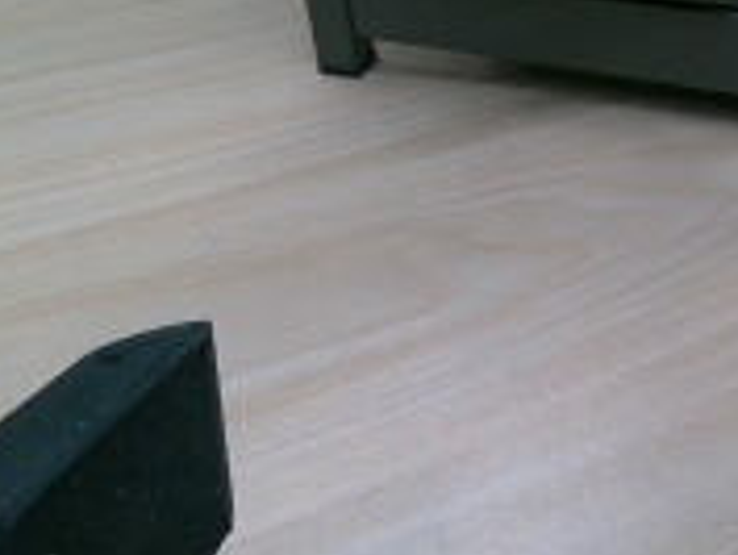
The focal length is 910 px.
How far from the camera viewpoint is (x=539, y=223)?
183mm

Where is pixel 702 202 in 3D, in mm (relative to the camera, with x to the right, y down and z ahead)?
(69, -16, 181)

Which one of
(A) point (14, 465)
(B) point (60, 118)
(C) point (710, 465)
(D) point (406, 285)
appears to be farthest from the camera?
(B) point (60, 118)

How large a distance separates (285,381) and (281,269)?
0.03 metres

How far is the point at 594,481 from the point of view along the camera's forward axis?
0.13 m

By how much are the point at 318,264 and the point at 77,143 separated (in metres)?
0.08

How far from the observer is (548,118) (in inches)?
8.43

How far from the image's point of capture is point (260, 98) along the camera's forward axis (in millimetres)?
236

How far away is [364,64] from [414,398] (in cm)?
11.4

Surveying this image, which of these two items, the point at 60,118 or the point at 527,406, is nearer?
the point at 527,406

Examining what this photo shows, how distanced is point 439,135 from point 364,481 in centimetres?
9.9

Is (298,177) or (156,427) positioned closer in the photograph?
(156,427)

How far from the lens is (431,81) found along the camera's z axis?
234mm

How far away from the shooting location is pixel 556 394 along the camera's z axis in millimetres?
147

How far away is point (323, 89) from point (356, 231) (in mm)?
62

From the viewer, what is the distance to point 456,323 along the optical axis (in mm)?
163

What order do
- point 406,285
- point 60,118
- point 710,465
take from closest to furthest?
point 710,465, point 406,285, point 60,118

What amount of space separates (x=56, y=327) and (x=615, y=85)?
13.8 cm

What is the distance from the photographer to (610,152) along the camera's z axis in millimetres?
200

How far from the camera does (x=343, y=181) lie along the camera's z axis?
20.3 cm

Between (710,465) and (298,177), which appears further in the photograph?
(298,177)

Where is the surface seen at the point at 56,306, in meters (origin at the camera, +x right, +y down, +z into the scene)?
(-0.057, 0.006, 0.182)

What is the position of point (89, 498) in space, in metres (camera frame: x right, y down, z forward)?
(-0.021, 0.017, 0.074)
